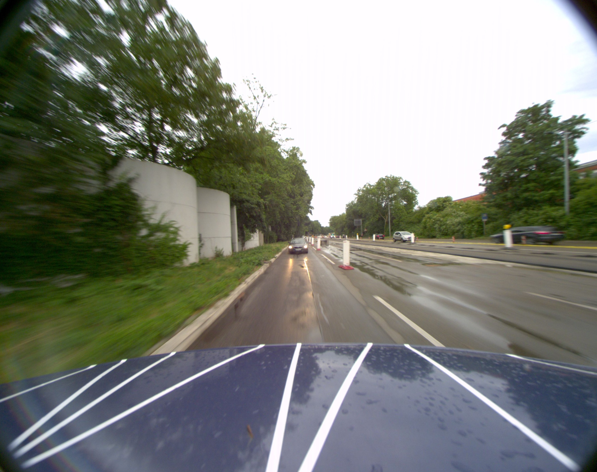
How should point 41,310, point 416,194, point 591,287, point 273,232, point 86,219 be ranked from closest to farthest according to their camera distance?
point 41,310
point 591,287
point 86,219
point 273,232
point 416,194

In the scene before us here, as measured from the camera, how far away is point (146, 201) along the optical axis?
26.1 feet

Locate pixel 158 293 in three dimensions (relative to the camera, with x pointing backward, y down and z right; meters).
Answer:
(-5.34, 1.40, -3.60)

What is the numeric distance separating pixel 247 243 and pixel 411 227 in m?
39.5

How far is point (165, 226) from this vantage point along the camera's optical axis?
335 inches

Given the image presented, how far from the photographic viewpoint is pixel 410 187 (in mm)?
57132

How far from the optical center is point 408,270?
8.83 m

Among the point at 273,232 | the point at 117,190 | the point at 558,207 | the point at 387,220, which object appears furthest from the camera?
the point at 387,220

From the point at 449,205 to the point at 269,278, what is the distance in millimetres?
44861

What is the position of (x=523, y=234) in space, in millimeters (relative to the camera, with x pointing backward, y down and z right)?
(-16019, -268, 17132)

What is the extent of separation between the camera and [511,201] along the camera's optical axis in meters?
22.9

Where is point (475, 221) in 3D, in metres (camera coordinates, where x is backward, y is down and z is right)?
(-29.45, -2.39, 24.66)

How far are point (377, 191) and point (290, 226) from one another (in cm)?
2552

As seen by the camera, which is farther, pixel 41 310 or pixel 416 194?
pixel 416 194

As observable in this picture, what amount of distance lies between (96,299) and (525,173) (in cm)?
3349

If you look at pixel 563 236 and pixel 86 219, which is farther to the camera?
pixel 563 236

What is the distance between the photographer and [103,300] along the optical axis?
4645mm

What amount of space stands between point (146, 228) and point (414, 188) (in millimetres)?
63974

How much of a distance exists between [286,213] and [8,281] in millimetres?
40062

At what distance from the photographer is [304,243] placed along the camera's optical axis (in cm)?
1964

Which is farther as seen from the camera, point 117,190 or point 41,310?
point 117,190

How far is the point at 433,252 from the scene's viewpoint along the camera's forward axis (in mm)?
14484

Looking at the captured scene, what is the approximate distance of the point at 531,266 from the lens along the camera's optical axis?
27.3 ft
